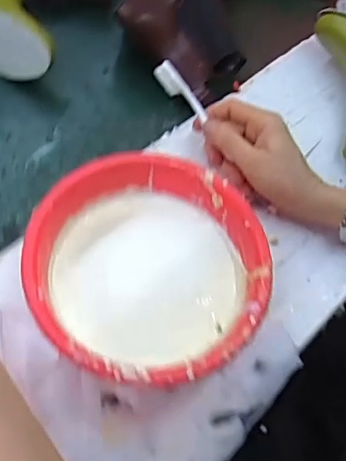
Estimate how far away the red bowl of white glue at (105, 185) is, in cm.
44.4
